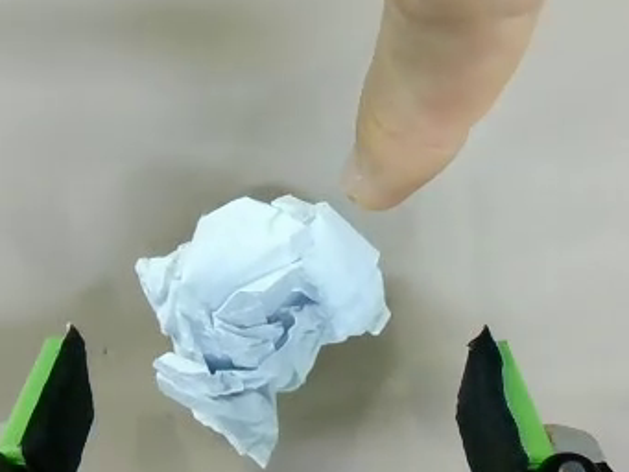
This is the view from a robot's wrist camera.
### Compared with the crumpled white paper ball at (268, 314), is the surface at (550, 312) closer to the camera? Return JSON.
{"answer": false}

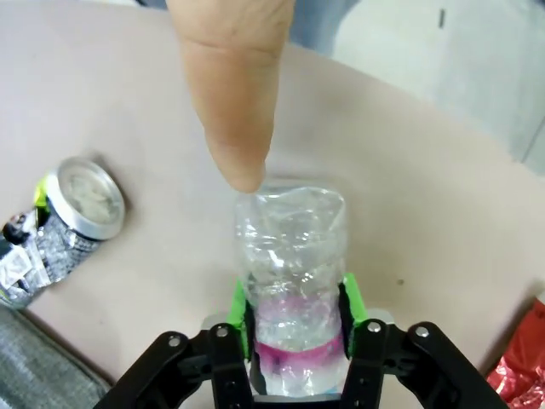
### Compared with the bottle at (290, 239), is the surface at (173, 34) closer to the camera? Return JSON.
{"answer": false}

